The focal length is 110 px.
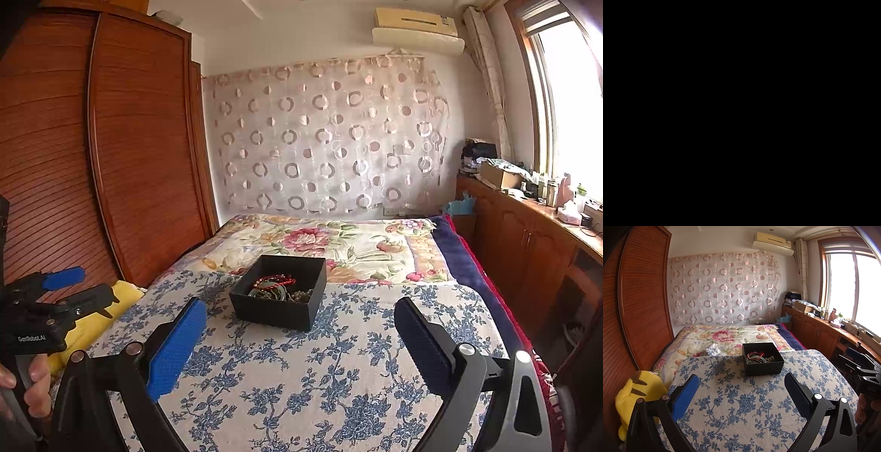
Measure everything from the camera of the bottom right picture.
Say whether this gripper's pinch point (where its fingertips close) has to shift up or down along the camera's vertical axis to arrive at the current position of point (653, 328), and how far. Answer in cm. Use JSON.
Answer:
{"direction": "up", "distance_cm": 18.7}

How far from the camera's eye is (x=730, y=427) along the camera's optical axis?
197 millimetres

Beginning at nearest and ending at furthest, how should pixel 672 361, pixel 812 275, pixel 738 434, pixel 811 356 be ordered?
pixel 738 434 → pixel 811 356 → pixel 672 361 → pixel 812 275

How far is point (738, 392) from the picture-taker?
11.51 inches

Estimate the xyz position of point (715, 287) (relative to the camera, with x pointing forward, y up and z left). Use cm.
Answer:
(180.9, 109.7, 50.3)

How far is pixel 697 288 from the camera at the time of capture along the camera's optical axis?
5.702 ft

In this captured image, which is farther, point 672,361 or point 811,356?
point 672,361

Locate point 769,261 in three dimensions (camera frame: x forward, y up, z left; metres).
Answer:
(1.665, 1.716, -0.562)

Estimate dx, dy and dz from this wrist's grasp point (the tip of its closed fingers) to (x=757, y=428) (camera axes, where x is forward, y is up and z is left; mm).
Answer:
(63, -165, -37)

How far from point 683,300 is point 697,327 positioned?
95.2cm

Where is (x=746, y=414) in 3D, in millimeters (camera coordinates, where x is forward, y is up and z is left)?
(229, -178, -11)

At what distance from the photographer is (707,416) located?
0.707 ft

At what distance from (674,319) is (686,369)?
6.819ft

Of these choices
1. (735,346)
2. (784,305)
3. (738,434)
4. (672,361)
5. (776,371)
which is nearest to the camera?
(738,434)

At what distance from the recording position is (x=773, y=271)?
1.791m

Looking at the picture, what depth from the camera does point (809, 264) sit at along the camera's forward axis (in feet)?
4.717

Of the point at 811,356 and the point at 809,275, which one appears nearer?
the point at 811,356

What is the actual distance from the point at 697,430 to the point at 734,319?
2.155 meters

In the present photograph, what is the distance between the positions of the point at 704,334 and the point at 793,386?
1.304m

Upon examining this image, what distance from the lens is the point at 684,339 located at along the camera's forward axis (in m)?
1.059

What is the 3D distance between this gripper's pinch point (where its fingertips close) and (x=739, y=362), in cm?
28.6

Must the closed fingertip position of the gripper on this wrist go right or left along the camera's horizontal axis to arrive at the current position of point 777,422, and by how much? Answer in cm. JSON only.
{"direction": "right", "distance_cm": 8.9}

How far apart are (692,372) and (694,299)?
193.9 centimetres

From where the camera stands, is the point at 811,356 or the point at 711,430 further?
the point at 811,356

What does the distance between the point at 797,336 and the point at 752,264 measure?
167.0 centimetres

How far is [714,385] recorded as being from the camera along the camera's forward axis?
1.019 feet

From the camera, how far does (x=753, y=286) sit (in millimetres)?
1915
